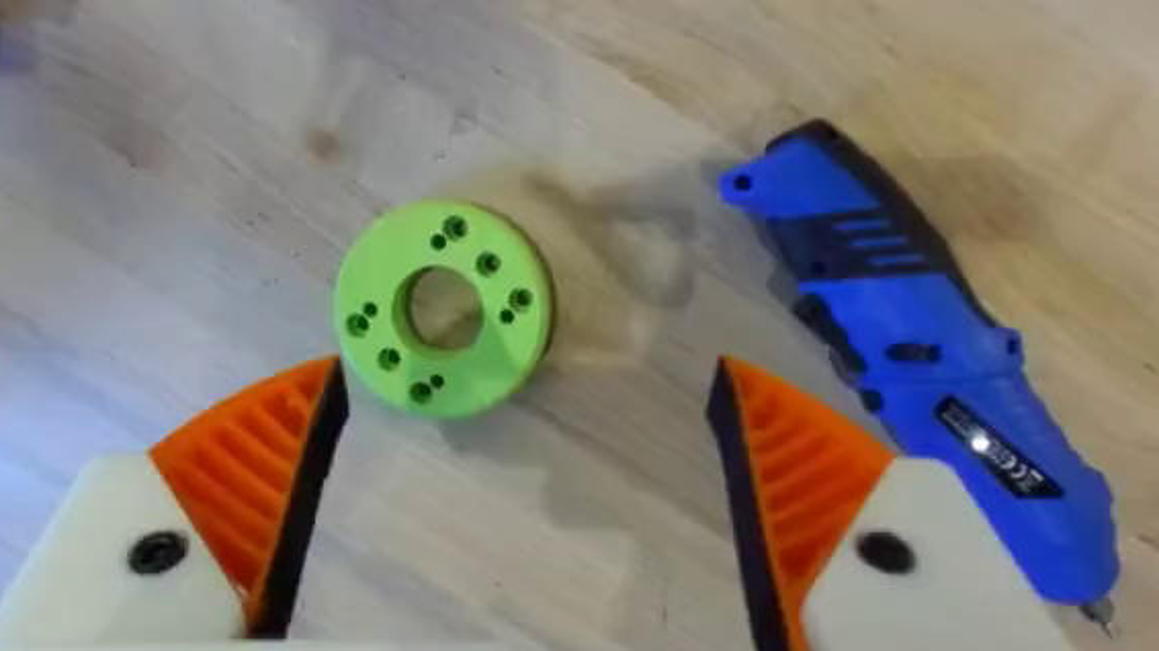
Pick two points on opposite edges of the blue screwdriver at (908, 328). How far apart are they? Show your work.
Real span ~ 18.5 cm
Endpoints: (766, 151), (1112, 582)
Apparent span = sqrt((1112 - 766)**2 + (582 - 151)**2) = 553 px
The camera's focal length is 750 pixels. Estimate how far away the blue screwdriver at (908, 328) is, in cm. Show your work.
Depth = focal length * real span / apparent span = 750 * 18.5 / 553 = 25.1 cm
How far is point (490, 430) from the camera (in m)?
0.331
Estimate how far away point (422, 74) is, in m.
0.310
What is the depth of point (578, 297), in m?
0.315
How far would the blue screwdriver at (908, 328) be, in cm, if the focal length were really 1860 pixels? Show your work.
Depth = focal length * real span / apparent span = 1860 * 18.5 / 553 = 62.2 cm
